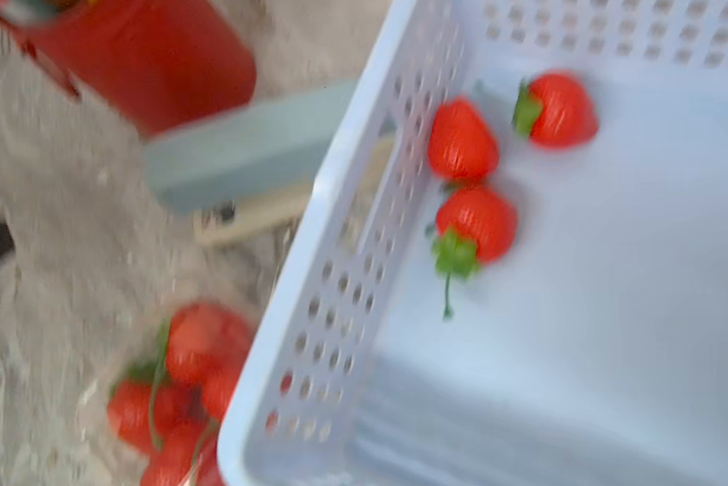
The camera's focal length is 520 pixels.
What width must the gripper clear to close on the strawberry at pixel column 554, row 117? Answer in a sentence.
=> Side to side, the width of the strawberry at pixel column 554, row 117 is about 43 mm.
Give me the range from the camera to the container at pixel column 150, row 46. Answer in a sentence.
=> The estimated depth of the container at pixel column 150, row 46 from the camera is 290 mm.
